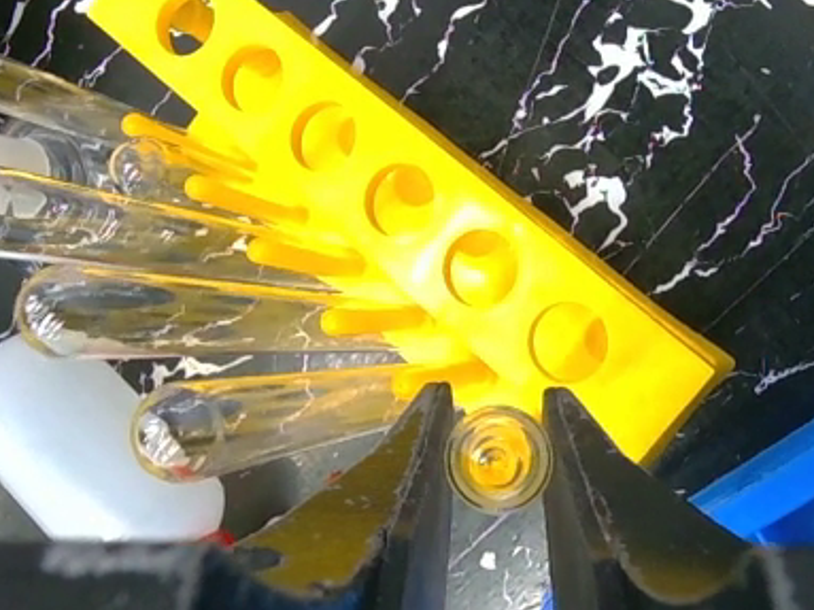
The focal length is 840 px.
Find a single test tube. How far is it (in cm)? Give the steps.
Position in the image: (498, 462)
Opposite edges: (499, 409), (499, 513)
Size in the image = 513 − 409 = 104 px
Actual size ≈ 1.6 cm
Distance from the camera = focal length × actual size ÷ size in the image = 840 × 1.6 ÷ 104 = 12.9 cm
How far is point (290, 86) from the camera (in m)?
0.250
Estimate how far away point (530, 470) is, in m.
0.128
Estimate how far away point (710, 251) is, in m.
0.305
